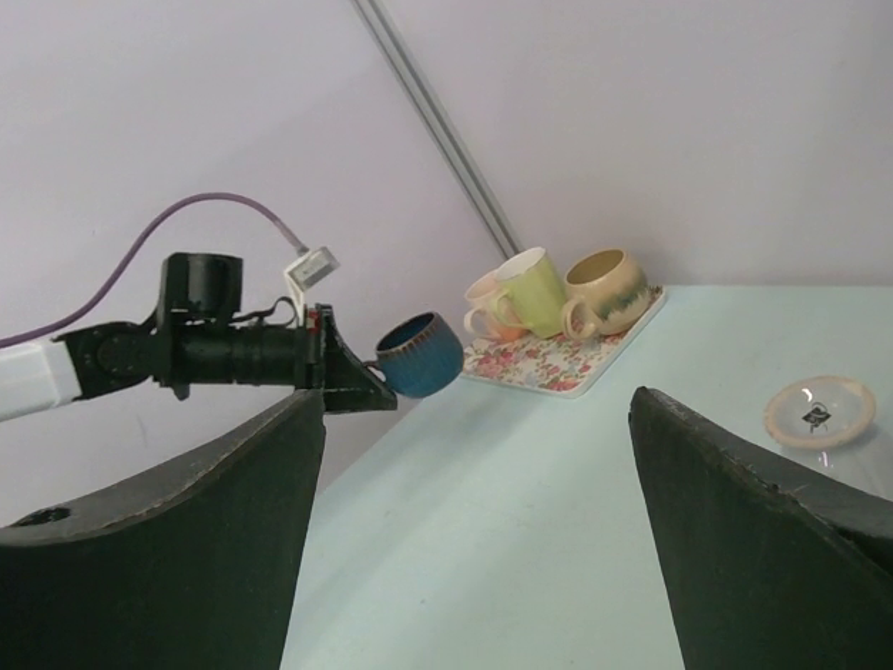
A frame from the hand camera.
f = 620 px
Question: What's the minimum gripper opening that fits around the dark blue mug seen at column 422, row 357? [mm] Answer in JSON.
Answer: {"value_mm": 81}

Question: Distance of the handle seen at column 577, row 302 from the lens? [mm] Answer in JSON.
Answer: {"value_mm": 768}

